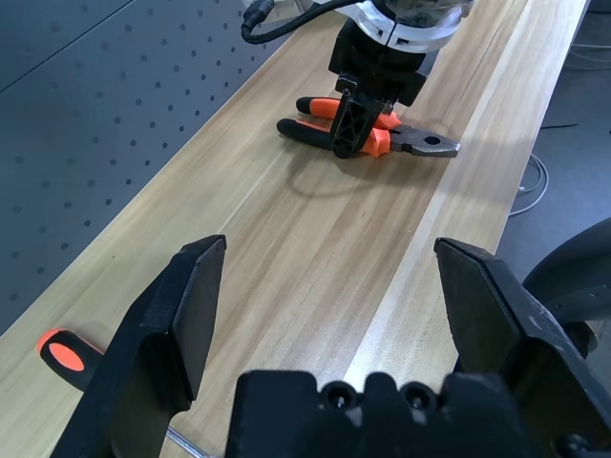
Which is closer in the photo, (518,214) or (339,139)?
(339,139)

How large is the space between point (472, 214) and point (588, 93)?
114.6 cm

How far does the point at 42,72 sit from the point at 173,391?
0.243 m

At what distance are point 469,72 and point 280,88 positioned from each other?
0.606ft

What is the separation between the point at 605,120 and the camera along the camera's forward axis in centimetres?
102.1

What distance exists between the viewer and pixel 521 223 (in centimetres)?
88.1

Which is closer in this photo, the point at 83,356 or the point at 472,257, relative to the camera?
the point at 472,257

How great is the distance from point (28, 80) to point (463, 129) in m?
0.315

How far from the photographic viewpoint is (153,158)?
0.331 metres

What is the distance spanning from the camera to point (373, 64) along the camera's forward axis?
0.787ft

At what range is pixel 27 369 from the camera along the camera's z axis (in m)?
0.252

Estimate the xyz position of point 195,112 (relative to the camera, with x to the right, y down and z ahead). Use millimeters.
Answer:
(-103, -110, 355)

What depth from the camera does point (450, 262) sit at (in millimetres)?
116

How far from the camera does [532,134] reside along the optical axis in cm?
29.9

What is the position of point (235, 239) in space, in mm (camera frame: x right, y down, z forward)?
(-53, 7, 289)

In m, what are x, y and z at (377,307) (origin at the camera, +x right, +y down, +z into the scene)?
(0.046, 0.049, 0.237)

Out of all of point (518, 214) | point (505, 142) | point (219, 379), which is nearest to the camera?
point (219, 379)

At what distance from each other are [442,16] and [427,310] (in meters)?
0.169

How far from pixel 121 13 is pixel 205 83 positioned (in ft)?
0.313

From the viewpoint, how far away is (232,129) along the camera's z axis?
36.5cm

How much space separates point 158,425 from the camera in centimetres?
8.2

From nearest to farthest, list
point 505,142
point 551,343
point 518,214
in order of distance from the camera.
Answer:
point 551,343 → point 505,142 → point 518,214
